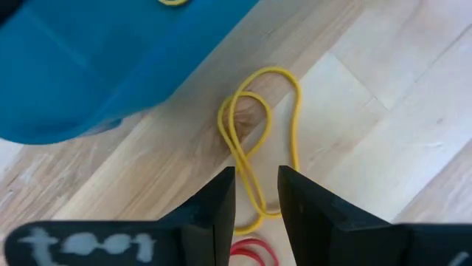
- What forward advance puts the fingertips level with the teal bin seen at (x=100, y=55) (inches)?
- 0.8 inches
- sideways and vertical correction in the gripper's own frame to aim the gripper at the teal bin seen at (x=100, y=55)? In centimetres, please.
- left: 7.4 centimetres / up: 5.3 centimetres
